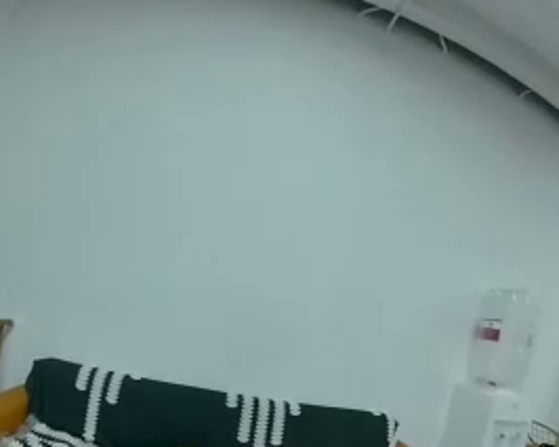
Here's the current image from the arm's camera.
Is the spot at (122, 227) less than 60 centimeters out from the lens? nope
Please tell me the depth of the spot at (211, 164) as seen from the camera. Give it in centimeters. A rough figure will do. 130 centimeters
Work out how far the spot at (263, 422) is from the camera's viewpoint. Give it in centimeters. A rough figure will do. 103 centimeters
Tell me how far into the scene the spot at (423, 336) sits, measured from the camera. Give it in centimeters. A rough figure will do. 134 centimeters
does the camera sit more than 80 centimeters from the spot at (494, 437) yep
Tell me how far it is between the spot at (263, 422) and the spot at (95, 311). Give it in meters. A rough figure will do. 0.79 meters
